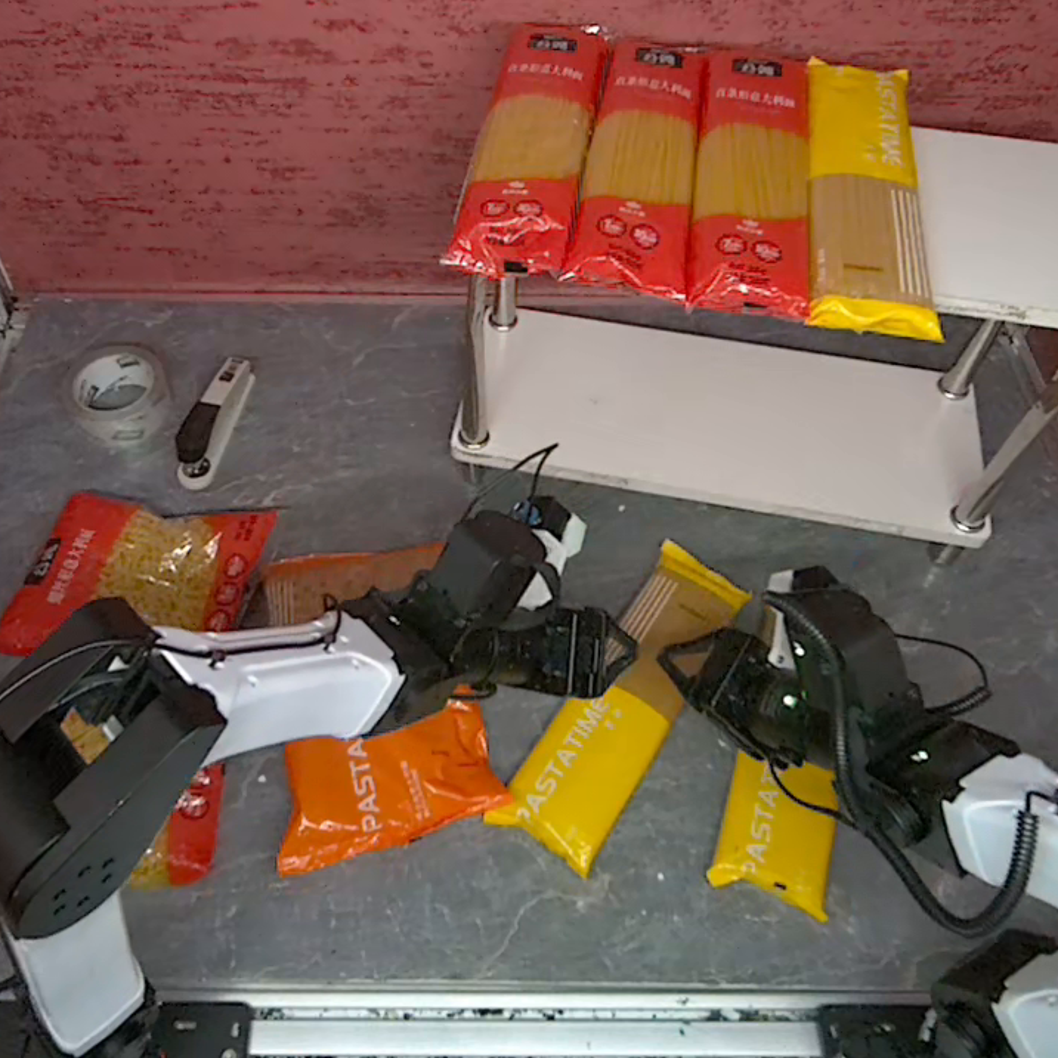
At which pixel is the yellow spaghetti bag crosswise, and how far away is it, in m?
(866, 247), 0.757 m
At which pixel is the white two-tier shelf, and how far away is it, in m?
(618, 392), 1.072 m
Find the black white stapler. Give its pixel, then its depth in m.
(207, 427), 1.077 m
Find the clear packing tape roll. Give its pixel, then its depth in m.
(123, 390), 1.146 m
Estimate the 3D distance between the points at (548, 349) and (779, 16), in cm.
38.9
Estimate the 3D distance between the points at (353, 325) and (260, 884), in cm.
59.5
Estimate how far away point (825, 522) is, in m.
1.001
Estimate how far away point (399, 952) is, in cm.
80.3
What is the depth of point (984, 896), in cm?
84.0
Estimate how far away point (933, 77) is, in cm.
103.7
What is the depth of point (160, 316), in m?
1.223
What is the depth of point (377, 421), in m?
1.136
